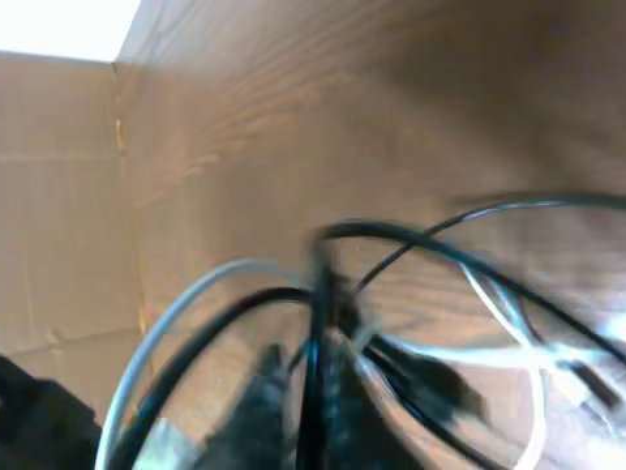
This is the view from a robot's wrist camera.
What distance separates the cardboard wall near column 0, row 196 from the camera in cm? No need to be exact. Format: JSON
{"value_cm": 80}
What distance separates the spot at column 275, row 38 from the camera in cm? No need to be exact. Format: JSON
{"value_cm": 39}
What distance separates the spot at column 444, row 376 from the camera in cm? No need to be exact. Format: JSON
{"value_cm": 28}
